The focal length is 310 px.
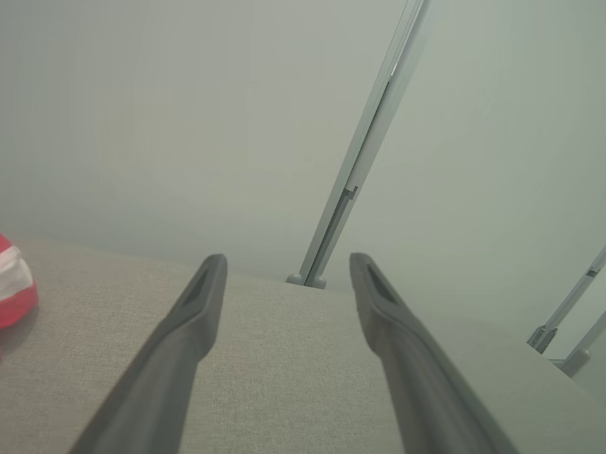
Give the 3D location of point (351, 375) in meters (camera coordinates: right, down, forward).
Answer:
(0.053, 0.161, 0.329)

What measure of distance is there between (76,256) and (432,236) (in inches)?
32.45

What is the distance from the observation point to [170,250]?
69.7cm

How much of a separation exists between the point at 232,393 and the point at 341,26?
66.6 cm

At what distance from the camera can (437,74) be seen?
713 mm

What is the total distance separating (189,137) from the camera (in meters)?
0.623

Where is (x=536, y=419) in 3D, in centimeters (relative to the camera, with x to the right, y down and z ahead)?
(29.7, 24.5, 37.8)

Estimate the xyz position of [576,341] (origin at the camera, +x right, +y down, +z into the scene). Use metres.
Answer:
(1.007, 0.422, 1.115)

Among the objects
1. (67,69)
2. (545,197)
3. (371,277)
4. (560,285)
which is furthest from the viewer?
(560,285)

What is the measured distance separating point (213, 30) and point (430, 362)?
662 millimetres

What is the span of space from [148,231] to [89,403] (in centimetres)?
51.1

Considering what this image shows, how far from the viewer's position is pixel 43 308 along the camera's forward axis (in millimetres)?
269

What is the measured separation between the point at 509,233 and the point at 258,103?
82.6 centimetres

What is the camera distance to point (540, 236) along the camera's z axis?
983 mm

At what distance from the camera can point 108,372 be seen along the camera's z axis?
23.3 centimetres

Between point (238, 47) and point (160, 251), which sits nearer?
point (238, 47)

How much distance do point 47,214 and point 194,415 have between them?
59.3cm

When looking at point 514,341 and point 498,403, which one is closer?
point 498,403

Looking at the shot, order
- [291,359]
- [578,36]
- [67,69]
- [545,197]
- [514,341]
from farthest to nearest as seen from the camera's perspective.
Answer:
[545,197] > [578,36] > [514,341] > [67,69] > [291,359]

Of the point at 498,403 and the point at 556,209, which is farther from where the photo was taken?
the point at 556,209

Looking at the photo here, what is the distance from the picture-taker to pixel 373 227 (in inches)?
32.75

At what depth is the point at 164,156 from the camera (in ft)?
2.041

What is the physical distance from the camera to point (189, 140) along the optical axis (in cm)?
62.5
